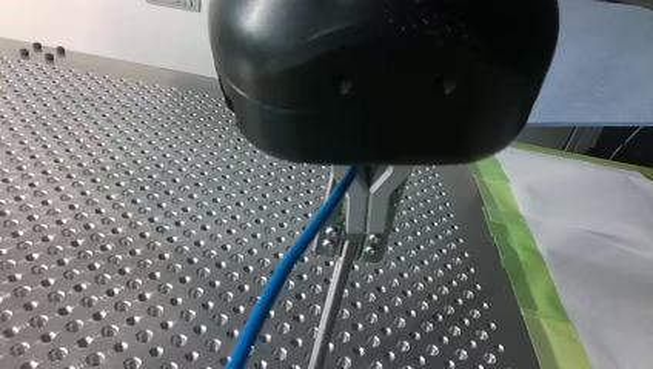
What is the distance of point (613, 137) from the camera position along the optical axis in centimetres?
108.3

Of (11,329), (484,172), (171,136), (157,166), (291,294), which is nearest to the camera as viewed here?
(11,329)

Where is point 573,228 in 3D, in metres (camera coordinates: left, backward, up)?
(-0.256, -0.497, -0.031)

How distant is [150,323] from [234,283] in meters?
0.06

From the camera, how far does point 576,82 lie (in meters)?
0.73

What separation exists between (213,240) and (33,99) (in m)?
0.29

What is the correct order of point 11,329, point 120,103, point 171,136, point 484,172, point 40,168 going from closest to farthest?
point 11,329
point 40,168
point 171,136
point 120,103
point 484,172

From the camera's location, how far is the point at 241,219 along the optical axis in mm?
388

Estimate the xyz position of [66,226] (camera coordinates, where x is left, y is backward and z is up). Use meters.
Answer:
(0.192, -0.341, -0.020)

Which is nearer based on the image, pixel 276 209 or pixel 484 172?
pixel 276 209

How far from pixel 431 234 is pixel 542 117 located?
0.36 meters

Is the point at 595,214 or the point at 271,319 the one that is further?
the point at 595,214

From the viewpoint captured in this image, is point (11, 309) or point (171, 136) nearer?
point (11, 309)

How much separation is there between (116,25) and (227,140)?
2.144 feet

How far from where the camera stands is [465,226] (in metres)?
0.45

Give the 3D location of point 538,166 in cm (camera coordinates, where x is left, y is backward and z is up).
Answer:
(-26.8, -61.1, 4.2)

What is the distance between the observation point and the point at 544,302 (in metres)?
0.38

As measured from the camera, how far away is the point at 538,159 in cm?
63.2

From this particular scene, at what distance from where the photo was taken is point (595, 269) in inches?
17.39

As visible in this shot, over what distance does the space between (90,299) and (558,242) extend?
0.41 metres

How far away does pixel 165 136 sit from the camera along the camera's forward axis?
0.48m

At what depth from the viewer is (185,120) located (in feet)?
1.70

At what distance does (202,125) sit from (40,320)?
0.944 ft
